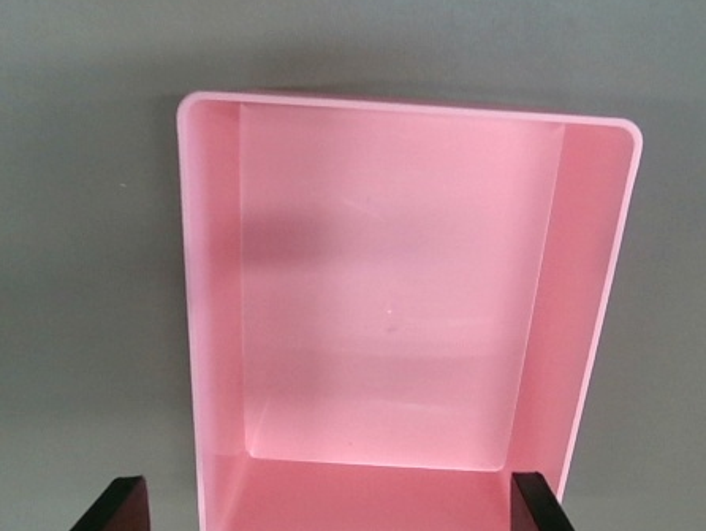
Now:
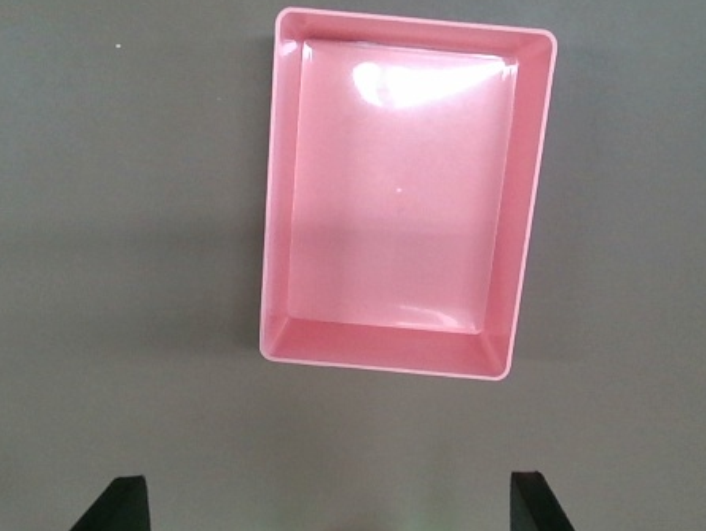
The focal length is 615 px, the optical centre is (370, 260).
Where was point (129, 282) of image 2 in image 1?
[31, 421]
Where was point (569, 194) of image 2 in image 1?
[627, 303]
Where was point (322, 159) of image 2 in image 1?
[277, 265]
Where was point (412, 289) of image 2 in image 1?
[409, 423]
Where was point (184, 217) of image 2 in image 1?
[93, 343]
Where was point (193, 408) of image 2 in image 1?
out of view
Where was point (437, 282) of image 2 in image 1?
[443, 415]
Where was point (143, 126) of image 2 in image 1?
[18, 226]
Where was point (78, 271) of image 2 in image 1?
out of view
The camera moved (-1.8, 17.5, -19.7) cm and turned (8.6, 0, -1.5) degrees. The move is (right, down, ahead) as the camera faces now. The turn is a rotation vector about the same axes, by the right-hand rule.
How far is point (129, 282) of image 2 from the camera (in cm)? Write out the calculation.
In image 1: (31, 421)
Lens distortion: small
With the camera's turn undone = (31, 421) rotated by (-8.6, 0, 1.5) degrees = (8, 515)
Shift in y = 515 - 282 = 233 px
Pixels from centre = 515 - 260 = 255 px
Depth = (focal length × move down - pixels from centre × move ahead) / shift = (615 × 17.5 - 255 × (-19.7)) / 233 = (10762.5 - (-5023.5)) / 233 = 15786 / 233 = 67.8 cm
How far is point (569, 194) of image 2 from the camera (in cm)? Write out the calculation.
In image 1: (627, 303)
Lens distortion: small
With the camera's turn undone = (627, 303) rotated by (-8.6, 0, 1.5) degrees = (630, 404)
Shift in y = 404 - 194 = 210 px
Pixels from centre = 404 - 260 = 144 px
Depth = (focal length × move down - pixels from centre × move ahead) / shift = (615 × 17.5 - 144 × (-19.7)) / 210 = (10762.5 - (-2836.8)) / 210 = 13599.3 / 210 = 64.8 cm
